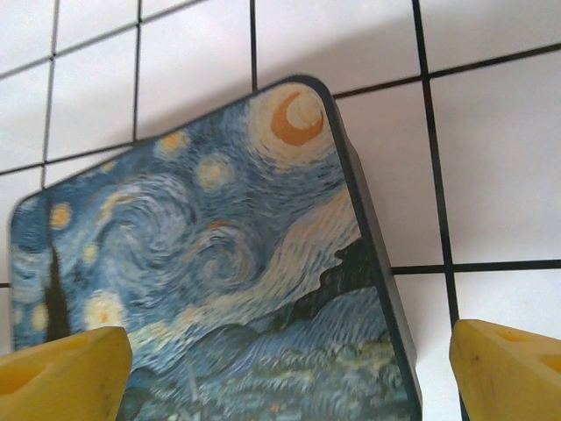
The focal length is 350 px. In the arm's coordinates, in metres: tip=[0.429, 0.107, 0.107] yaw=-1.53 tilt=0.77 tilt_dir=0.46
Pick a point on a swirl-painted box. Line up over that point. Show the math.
Swirl-painted box: pixel (224, 240)
Spot straight below the gripper: (309, 334)
Error right in the image: about -0.031 m
Error up in the image: about 0.031 m
Image right, in the arm's axes = (cos(yaw), sin(yaw)) = (cos(-1.53), sin(-1.53)) = (0.041, -0.999)
Image up, in the arm's axes = (-sin(yaw), cos(yaw)) = (0.999, 0.041)
Move = error right * image right + error up * image up = -0.031 * (0.041, -0.999) + 0.031 * (0.999, 0.041) = (0.030, 0.032) m
Goal = tip + move = (0.429, 0.107) + (0.030, 0.032) = (0.459, 0.139) m
Distance to move = sqrt(0.030^2 + 0.032^2) = 0.044 m
Lined up before the move (within 0.02 m)? 0.044 >= 0.02, so no
